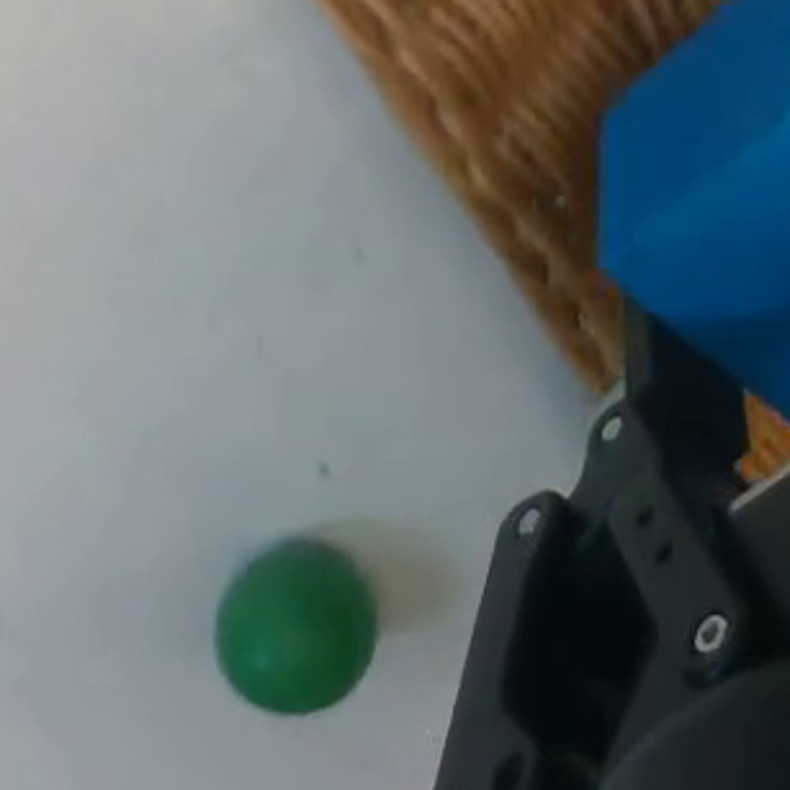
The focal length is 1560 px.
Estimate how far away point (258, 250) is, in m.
0.372
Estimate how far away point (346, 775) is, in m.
0.496
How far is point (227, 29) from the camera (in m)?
0.336
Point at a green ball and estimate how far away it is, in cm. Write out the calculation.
Position in the image: (294, 616)
Opposite edges: (297, 541), (297, 714)
Apparent size = 714 − 541 = 173 px
Real size ≈ 4.6 cm
Depth = focal length × real size ÷ apparent size = 1560 × 4.6 ÷ 173 = 41.5 cm
